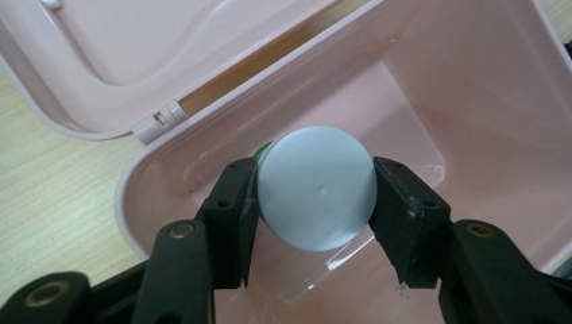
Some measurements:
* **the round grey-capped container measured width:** 3.8 centimetres
